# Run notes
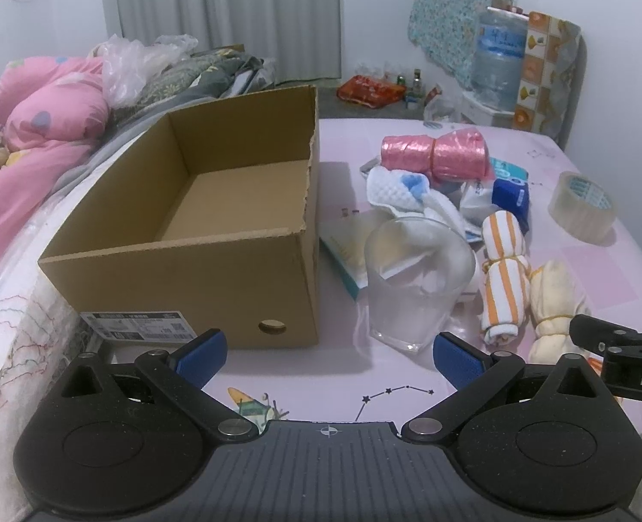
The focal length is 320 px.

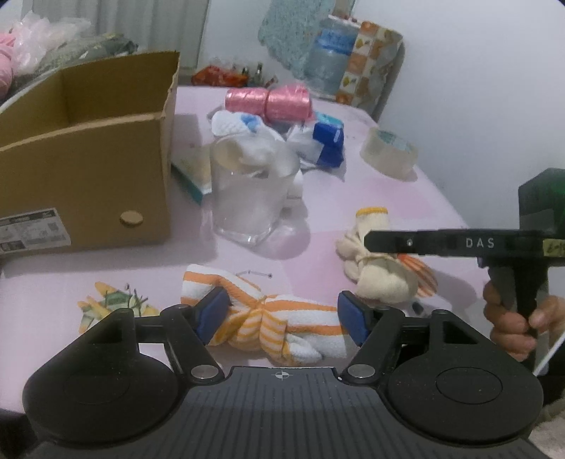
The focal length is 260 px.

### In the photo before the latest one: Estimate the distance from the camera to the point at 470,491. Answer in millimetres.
40

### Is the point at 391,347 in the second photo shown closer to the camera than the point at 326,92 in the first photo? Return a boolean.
True

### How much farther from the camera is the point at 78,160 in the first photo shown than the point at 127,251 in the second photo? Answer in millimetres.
219

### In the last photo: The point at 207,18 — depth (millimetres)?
1838

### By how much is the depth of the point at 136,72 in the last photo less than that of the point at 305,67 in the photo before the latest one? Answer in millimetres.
2146

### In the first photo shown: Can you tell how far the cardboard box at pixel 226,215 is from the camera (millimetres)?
371

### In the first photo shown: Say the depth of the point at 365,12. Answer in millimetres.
1965

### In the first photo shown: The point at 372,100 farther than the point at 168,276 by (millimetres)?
1709

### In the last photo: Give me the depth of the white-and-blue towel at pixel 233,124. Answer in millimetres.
298

